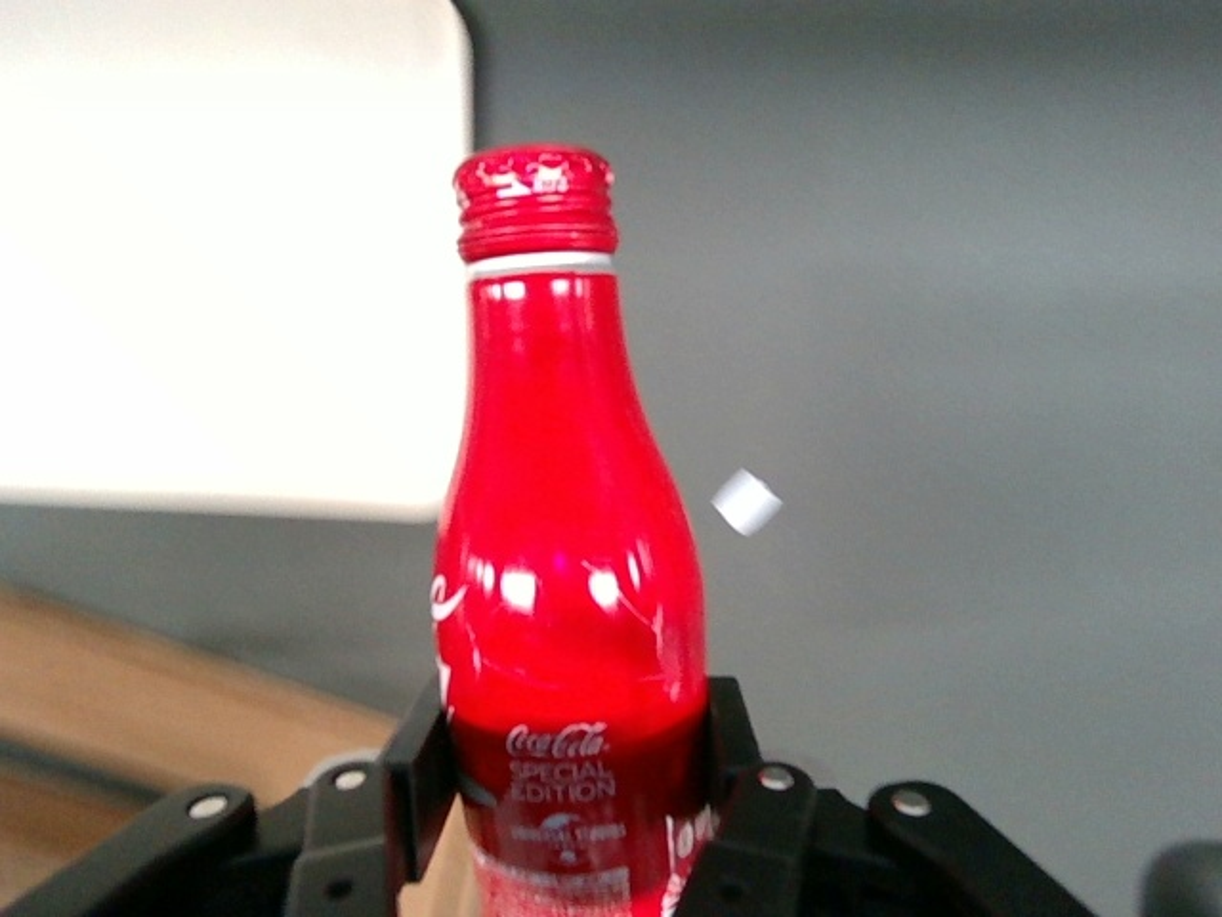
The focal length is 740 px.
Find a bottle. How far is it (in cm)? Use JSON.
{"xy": [566, 597], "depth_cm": 11.6}
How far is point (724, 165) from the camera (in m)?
0.362
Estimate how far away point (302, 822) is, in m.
0.102
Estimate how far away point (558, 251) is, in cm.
11.6
